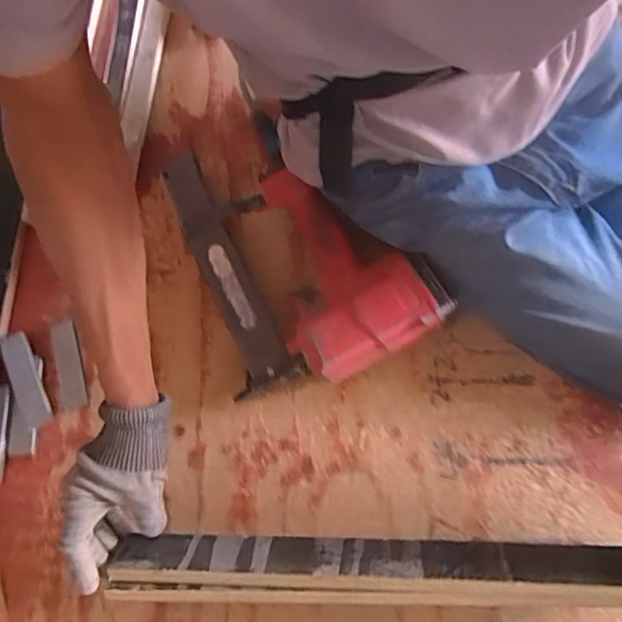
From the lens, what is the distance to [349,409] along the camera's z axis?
58.7 centimetres

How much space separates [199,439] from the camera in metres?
0.598

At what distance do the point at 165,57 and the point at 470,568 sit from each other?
0.739 metres

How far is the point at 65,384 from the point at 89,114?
1.138 feet

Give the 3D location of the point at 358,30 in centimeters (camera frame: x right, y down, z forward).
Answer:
(2.7, -16.0, 30.9)

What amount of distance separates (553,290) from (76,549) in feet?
1.580

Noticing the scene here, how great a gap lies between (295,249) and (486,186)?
24.2 cm

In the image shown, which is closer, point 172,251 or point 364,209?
point 364,209

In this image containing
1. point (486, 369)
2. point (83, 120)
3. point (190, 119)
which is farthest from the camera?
point (190, 119)

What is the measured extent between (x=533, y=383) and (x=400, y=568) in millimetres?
244

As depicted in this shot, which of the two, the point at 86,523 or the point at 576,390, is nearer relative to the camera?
the point at 86,523

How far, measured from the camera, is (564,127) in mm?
519

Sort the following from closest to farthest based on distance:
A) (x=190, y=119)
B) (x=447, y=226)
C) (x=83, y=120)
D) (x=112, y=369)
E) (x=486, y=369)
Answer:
(x=83, y=120), (x=112, y=369), (x=447, y=226), (x=486, y=369), (x=190, y=119)

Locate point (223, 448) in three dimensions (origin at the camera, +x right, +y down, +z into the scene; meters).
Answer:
(-0.092, 0.146, 0.590)

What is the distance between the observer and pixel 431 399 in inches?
22.93

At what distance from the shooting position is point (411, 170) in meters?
0.518

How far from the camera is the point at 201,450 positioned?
0.594 m

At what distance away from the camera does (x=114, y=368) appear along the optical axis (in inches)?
18.31

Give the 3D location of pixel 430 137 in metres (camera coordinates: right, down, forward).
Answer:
(0.104, -0.151, 0.473)

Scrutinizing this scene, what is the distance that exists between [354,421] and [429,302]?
0.494 feet

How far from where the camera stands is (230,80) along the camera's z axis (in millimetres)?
761

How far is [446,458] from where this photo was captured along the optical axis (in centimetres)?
56.0

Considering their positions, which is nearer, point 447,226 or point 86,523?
point 86,523
